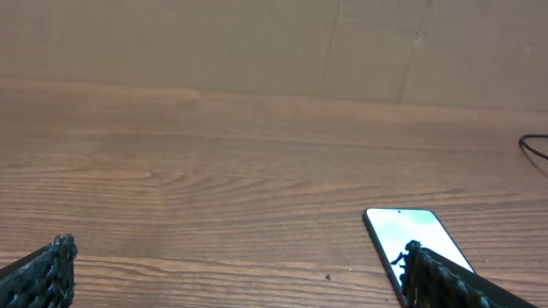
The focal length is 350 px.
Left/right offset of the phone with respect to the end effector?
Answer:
15.5 centimetres right
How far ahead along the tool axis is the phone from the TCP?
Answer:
about 19.8 centimetres
